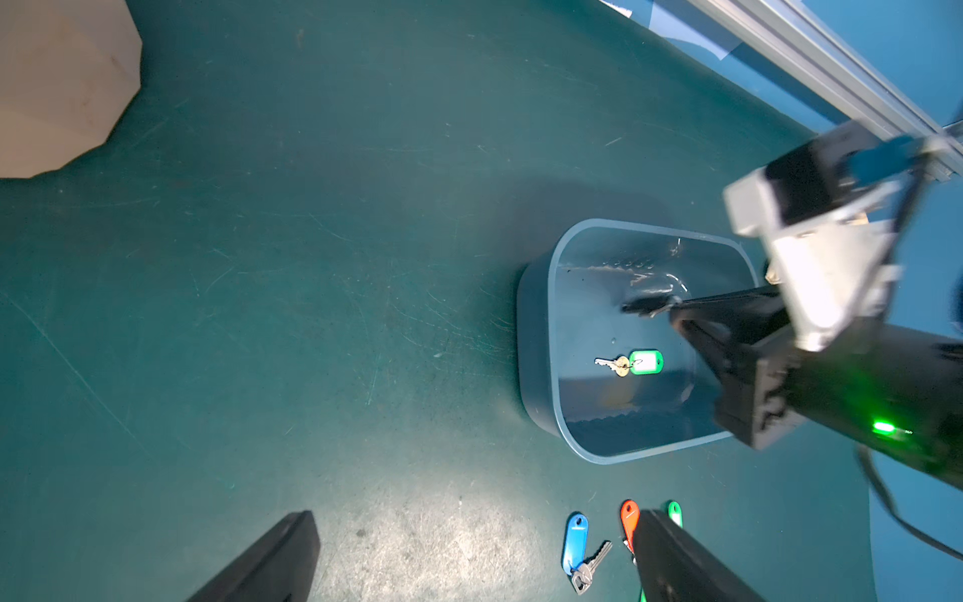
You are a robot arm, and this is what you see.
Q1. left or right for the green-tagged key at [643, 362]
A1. Right

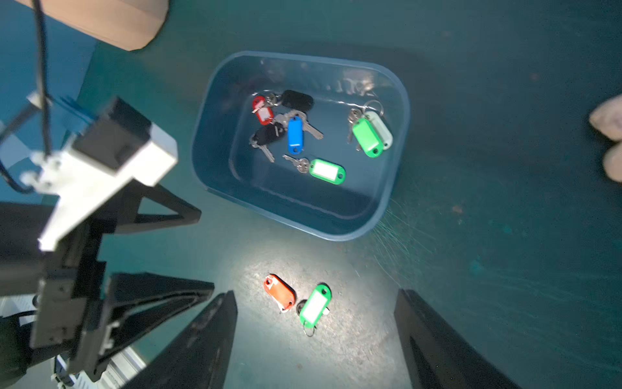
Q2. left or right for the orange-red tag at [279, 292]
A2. Left

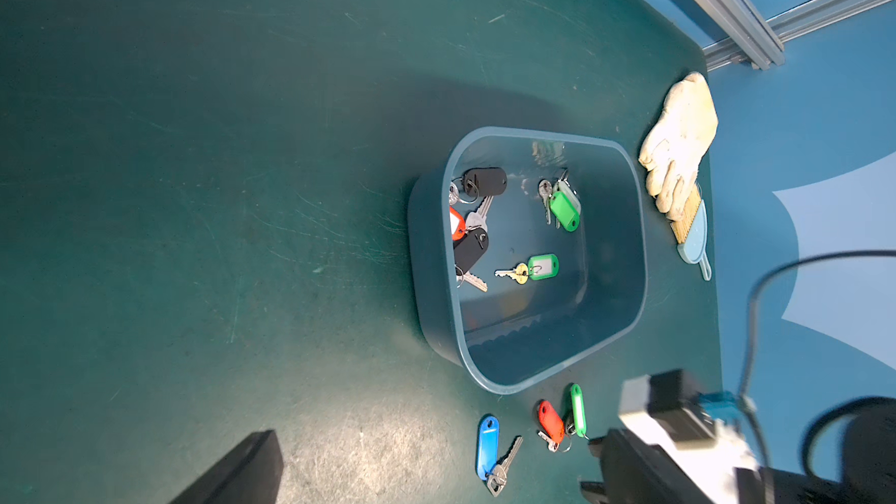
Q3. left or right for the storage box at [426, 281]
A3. Left

